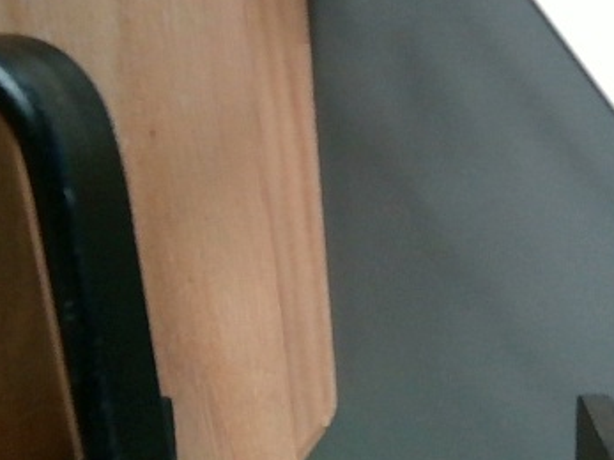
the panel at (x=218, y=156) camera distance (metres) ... 0.196
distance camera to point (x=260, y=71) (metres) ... 0.324
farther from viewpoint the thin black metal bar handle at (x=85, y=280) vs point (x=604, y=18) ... point (x=604, y=18)
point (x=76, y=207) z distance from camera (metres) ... 0.104
